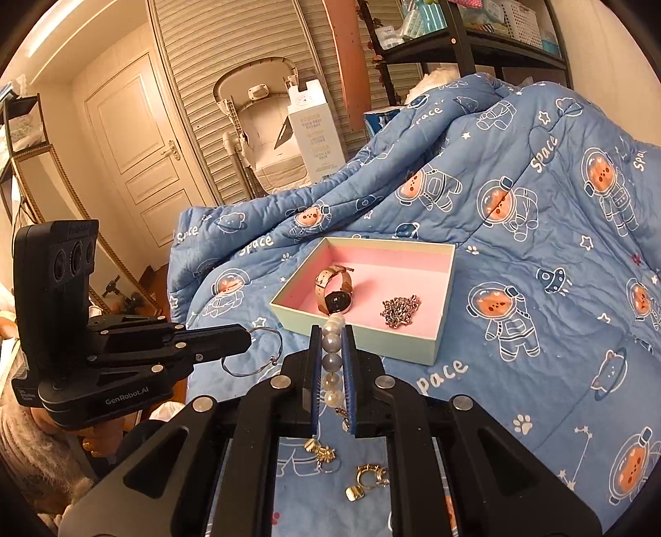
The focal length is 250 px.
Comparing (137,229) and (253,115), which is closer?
(253,115)

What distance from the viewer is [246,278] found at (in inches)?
16.82

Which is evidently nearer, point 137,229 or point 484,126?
point 484,126

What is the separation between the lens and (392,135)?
47.6 centimetres

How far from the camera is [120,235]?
6.132 ft

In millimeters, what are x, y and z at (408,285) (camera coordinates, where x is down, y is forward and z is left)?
(25, 333, -106)

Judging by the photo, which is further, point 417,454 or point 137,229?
point 137,229

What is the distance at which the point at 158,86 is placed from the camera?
134.9 centimetres

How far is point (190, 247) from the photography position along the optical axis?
45.3 centimetres

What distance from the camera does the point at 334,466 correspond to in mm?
174

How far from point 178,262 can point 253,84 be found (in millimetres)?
1191

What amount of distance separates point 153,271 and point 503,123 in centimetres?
282.3

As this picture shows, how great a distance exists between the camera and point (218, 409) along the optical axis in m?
0.066

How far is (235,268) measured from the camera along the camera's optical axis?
0.437 m

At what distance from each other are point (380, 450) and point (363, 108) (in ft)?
3.368

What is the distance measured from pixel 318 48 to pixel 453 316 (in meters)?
1.679

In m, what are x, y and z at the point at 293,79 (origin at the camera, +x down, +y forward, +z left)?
(-1.035, 1.119, 0.201)
